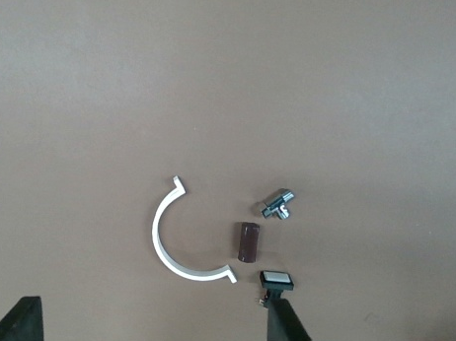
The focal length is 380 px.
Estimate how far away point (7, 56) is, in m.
0.607
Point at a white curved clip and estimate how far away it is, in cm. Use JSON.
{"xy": [198, 275], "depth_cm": 63.4}
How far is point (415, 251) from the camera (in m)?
0.637
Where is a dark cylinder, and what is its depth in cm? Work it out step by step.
Pixel: (249, 236)
Edge pixels: (246, 262), (250, 223)
Apparent size = √((250 - 246)² + (262 - 223)²) = 39 px
Actual size ≈ 6.5 cm
Depth = focal length × actual size / apparent size = 380 × 6.5 / 39 = 63.3 cm
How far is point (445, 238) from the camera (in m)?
0.632
